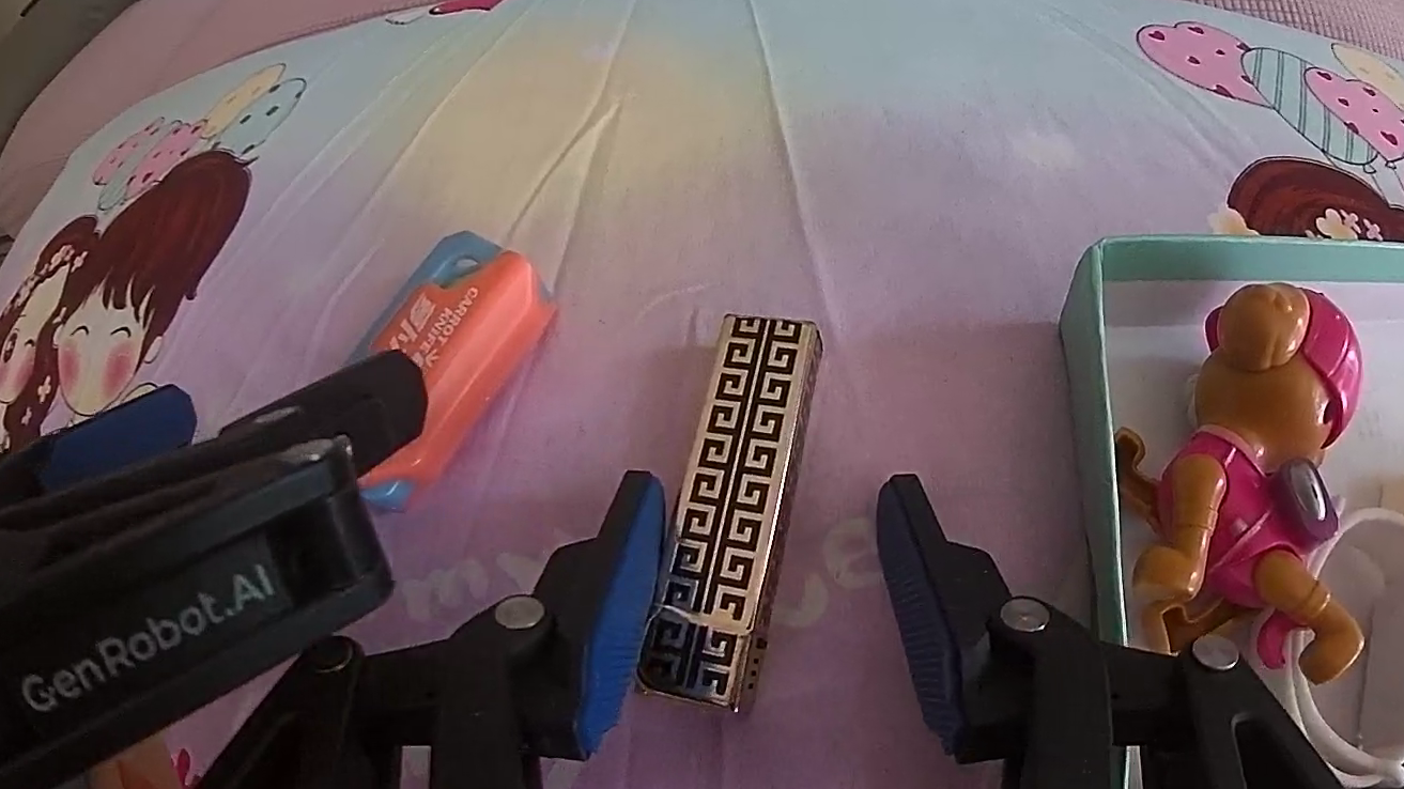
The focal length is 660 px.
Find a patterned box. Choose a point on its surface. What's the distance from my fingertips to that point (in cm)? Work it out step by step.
Where the fingertips would meet: at (770, 499), depth ≈ 12.9 cm
Patterned box: at (743, 505), depth ≈ 11.8 cm
Ahead = object depth - fingertip depth = 11.8 - 12.9 = -1.1 cm
Right of the fingertips ≈ -0.5 cm
Down from the fingertips ≈ -0.2 cm
Distance = √(ahead² + right² + down²) = √((-1.1)² + (-0.5)² + (-0.2)²) = 1.2 cm
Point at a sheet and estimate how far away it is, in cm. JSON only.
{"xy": [861, 163], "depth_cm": 17.7}
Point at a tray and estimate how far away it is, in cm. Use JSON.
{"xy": [1085, 334], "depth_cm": 11.9}
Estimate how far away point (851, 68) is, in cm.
20.3
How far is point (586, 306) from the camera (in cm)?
16.1
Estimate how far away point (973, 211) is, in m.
0.16
